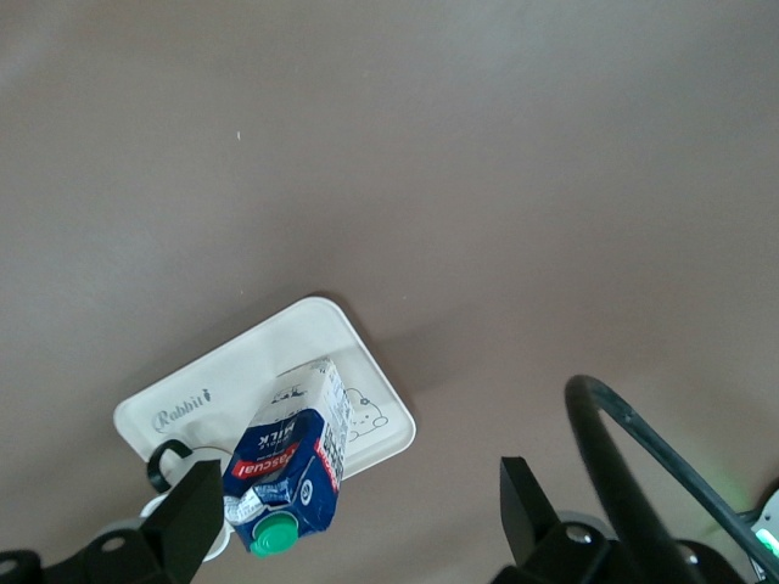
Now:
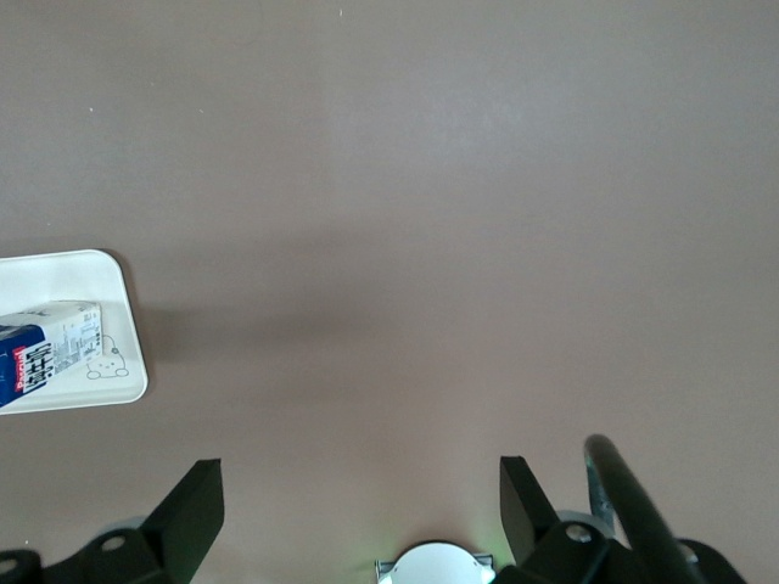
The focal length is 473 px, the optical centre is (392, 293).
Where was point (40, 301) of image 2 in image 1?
[266, 380]
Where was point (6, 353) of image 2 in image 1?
[313, 454]
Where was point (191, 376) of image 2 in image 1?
[459, 394]
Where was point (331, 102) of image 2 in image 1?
out of view
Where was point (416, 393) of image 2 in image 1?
[735, 306]
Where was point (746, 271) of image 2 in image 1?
out of view
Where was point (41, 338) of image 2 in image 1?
[322, 421]
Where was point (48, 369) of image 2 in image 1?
[339, 452]
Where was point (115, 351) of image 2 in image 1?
[364, 401]
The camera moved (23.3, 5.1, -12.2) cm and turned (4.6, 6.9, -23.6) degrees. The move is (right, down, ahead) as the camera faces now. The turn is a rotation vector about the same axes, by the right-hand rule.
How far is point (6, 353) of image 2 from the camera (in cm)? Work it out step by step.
Same point in image 1: (313, 454)
Lens distortion: small
Without the rotation = (313, 454) rotated by (-4.6, -6.9, 23.6) degrees = (181, 443)
Disparity in x = 181 − 6 = 175 px
Pixels from centre = 181 − 392 = -211 px
Depth = (focal length × move right − pixels from centre × move ahead) / disparity = (473 × 23.3 − (-211) × (-12.2)) / 175 = (11020.9 − 2574.2) / 175 = 8446.7 / 175 = 48.3 cm
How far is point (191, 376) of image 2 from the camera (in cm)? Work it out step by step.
Same point in image 1: (459, 394)
Lens distortion: small
Without the rotation = (459, 394) rotated by (-4.6, -6.9, 23.6) degrees = (349, 440)
Disparity in x = 349 − 191 = 158 px
Pixels from centre = 349 − 392 = -43 px
Depth = (focal length × move right − pixels from centre × move ahead) / disparity = (473 × 23.3 − (-43) × (-12.2)) / 158 = (11020.9 − 524.6) / 158 = 10496.3 / 158 = 66.4 cm
